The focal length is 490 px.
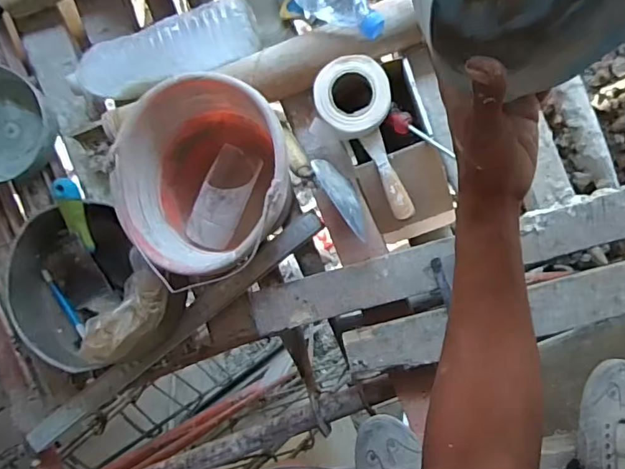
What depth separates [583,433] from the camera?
0.56 metres

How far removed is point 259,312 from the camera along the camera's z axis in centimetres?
72.8

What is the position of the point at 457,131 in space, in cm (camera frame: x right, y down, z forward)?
(10.3, -7.1, 34.3)

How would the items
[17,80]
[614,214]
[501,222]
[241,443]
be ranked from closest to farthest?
1. [501,222]
2. [614,214]
3. [241,443]
4. [17,80]

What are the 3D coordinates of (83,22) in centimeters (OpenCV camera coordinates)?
(-35.0, -33.0, 92.3)

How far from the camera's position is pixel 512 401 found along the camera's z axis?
32.9 centimetres

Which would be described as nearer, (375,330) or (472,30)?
(472,30)

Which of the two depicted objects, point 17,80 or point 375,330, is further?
point 17,80

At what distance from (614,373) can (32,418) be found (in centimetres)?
95.5

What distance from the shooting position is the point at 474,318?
1.149 feet

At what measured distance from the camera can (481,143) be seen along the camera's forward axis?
328 mm

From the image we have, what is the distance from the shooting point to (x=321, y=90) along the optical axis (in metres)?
0.72

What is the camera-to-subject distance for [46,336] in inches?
34.36

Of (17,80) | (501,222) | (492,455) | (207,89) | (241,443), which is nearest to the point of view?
(492,455)

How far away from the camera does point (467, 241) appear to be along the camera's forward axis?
1.172ft

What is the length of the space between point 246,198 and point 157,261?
157 millimetres

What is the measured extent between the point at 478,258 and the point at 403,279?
1.078 ft

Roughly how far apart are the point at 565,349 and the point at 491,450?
2251 millimetres

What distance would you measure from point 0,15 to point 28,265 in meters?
0.41

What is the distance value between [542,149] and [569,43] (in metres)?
0.42

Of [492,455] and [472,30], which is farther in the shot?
[472,30]

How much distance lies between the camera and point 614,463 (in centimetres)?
51.4

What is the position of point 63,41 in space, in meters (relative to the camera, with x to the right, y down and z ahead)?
(-0.395, -0.308, 0.955)
